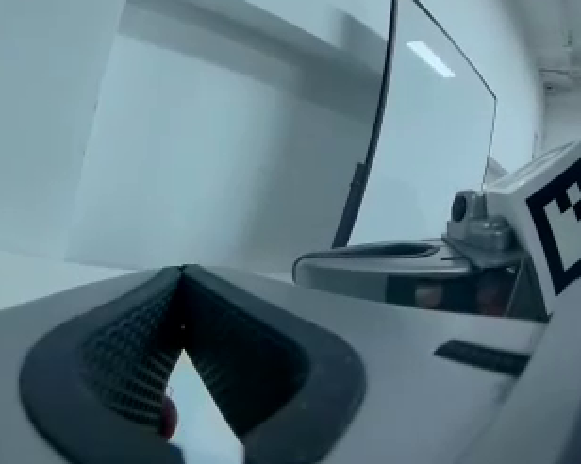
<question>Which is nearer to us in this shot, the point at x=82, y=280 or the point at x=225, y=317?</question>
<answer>the point at x=225, y=317</answer>
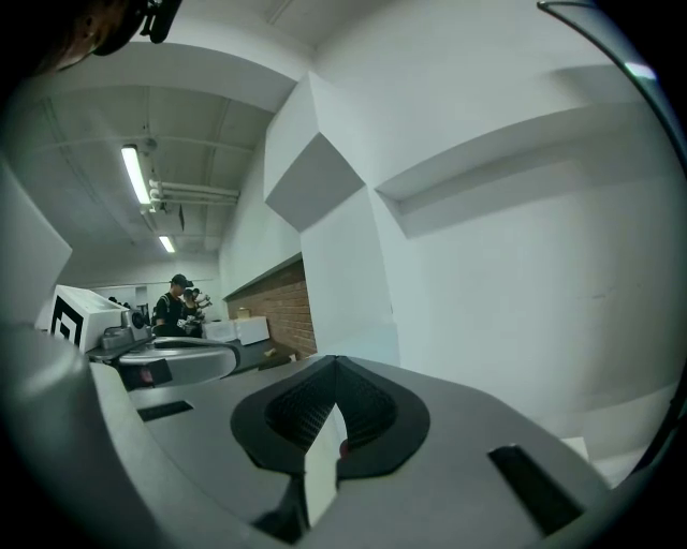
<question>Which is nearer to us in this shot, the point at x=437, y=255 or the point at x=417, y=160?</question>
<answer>the point at x=417, y=160</answer>
